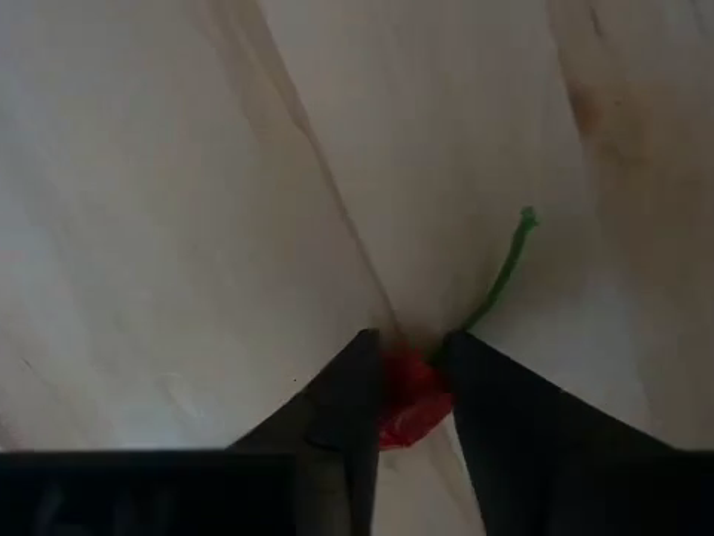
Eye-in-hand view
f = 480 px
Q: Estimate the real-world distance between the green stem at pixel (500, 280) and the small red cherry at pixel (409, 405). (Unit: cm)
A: 3.4 centimeters
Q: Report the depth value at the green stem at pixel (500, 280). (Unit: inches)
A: 4.0 inches
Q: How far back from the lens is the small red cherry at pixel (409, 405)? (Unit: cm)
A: 10.6 centimeters
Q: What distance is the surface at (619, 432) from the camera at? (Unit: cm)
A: 6.1 centimeters
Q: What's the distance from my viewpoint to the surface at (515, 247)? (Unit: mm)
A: 97 millimeters
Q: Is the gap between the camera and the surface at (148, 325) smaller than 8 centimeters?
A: No
